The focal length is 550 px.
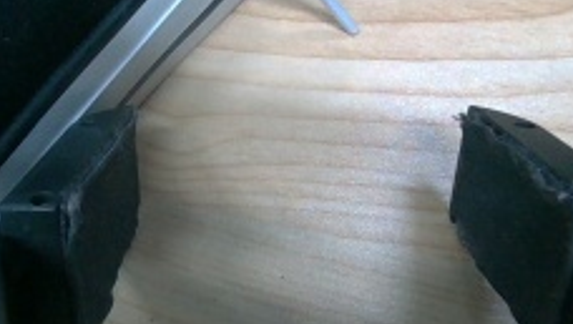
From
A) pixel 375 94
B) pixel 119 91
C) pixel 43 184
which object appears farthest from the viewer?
pixel 375 94

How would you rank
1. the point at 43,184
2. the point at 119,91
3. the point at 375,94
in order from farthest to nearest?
the point at 375,94 → the point at 119,91 → the point at 43,184

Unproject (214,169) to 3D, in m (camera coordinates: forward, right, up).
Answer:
(0.111, -0.015, -0.001)

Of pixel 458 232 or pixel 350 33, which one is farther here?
pixel 350 33

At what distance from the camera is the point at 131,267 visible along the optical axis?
0.102 m

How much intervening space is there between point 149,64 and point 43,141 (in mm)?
35

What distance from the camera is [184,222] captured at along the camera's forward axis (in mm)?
106

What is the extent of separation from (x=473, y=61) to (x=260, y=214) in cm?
6.1

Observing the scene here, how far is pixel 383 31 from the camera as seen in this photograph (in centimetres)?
13.0

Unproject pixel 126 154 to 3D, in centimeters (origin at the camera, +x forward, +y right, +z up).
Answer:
(8.2, -2.4, 0.1)

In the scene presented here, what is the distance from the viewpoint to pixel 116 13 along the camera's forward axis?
8.9cm

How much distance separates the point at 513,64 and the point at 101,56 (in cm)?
9.2

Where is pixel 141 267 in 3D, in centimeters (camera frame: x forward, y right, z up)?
(10.2, -2.7, -2.0)

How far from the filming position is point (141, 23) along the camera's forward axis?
0.095 m

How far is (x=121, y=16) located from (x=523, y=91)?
88mm

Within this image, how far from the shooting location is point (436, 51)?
12.8 cm

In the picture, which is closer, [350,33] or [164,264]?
[164,264]

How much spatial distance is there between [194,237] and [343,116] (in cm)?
4.1

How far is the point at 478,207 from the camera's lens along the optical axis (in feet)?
0.289

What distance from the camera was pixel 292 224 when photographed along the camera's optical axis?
0.108m

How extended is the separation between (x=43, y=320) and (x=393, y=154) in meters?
0.075

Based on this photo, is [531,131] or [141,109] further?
[141,109]

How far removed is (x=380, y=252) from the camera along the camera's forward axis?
10.6 centimetres
